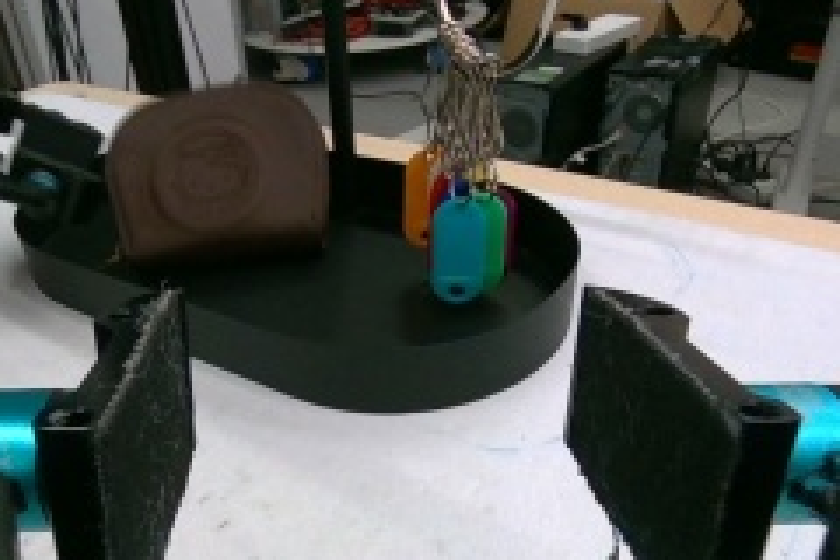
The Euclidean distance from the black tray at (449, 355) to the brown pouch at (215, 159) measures 158 millimetres.
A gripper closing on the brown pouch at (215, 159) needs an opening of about 102 millimetres.
